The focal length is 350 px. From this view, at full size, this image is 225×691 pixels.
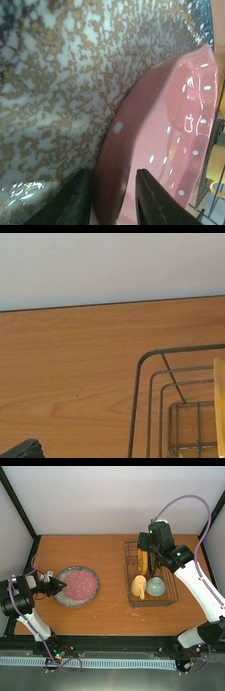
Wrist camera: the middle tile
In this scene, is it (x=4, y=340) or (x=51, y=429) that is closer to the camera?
(x=51, y=429)

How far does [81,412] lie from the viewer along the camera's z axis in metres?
0.536

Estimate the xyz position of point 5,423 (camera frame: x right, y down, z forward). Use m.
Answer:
(-0.156, 0.116, 0.567)

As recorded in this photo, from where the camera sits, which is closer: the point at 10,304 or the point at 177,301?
the point at 177,301

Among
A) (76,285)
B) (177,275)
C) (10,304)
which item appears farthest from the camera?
(10,304)

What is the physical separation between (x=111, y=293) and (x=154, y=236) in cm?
15.3

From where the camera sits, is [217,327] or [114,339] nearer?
[217,327]

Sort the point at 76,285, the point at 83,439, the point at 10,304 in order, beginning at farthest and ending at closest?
the point at 10,304 > the point at 76,285 > the point at 83,439

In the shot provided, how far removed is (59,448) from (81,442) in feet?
0.103

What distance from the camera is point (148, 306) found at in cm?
61.0

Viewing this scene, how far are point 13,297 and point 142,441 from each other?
0.368 m

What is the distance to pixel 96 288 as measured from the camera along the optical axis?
623mm

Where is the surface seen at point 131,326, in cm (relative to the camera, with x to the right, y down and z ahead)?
(3.4, -3.3, 59.7)

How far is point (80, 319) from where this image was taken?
641 mm

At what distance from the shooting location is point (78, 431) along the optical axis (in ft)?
1.705

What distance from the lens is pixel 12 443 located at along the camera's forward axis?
54.3cm

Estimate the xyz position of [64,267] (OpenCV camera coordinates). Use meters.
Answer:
(-0.076, -0.127, 0.595)

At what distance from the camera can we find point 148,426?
1.467 feet

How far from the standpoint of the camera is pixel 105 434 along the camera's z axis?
504mm

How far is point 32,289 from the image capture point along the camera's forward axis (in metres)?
0.655

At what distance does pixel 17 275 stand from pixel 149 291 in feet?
0.740

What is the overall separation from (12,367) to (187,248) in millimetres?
347

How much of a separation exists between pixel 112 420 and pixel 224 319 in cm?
23.4
